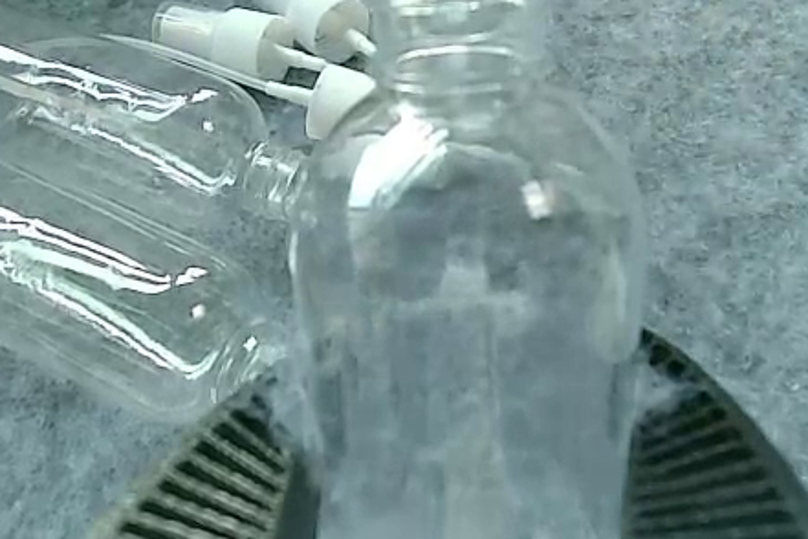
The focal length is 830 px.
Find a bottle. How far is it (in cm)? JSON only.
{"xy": [132, 314], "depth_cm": 21.7}
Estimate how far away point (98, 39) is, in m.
0.283
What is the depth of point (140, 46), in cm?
28.0
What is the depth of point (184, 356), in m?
0.210
